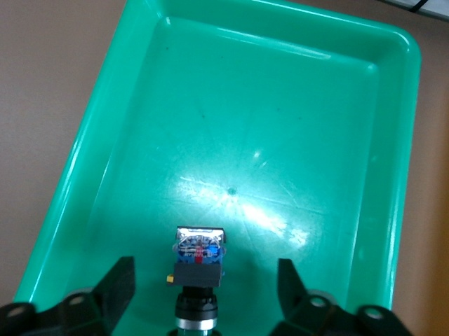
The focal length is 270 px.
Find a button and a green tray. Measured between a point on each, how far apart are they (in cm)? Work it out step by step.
Button: pixel (199, 260), depth ≈ 18.7 cm
Green tray: pixel (280, 126), depth ≈ 23.6 cm
Gap in the image plane ≈ 12.0 cm
Depth gap = 23.6 - 18.7 = 4.9 cm
Distance = sqrt(gap in the image plane^2 + depth gap^2) = sqrt(12.0^2 + 4.9^2) = 13.0 cm
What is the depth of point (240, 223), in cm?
21.9
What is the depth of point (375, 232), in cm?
20.7
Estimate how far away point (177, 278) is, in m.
0.182
